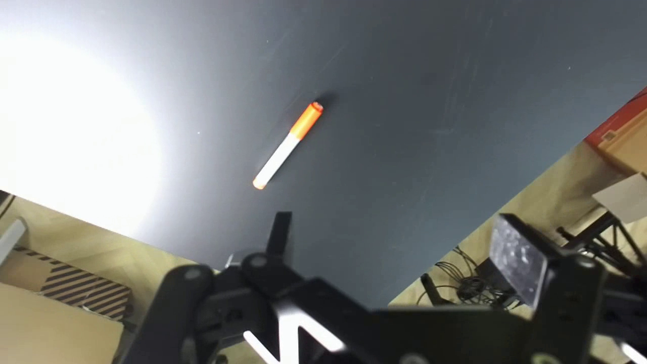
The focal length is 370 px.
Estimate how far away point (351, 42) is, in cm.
42.4
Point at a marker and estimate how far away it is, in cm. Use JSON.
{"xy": [311, 114], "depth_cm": 44.6}
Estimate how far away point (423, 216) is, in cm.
60.4
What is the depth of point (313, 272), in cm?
63.6
